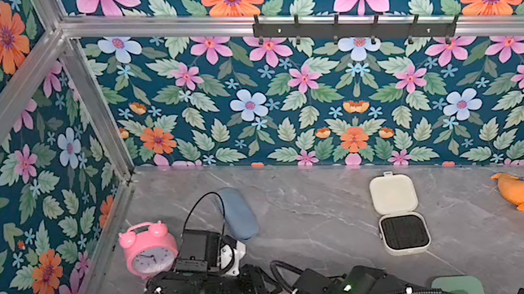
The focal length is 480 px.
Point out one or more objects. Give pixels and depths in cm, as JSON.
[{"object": "black hook rail", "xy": [374, 30], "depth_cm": 93.6}, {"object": "cream clipper case", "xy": [404, 230], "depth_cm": 109.8}]
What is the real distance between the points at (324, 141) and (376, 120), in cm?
14.0
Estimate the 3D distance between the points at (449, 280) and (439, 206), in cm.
20.8
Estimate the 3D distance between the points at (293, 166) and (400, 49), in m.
0.413
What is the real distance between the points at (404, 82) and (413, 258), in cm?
39.8
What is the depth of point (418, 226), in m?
1.106
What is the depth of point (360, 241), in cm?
108.9
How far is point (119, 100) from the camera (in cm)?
110.7
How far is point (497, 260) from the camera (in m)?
1.056
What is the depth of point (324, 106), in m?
1.125
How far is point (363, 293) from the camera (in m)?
0.630
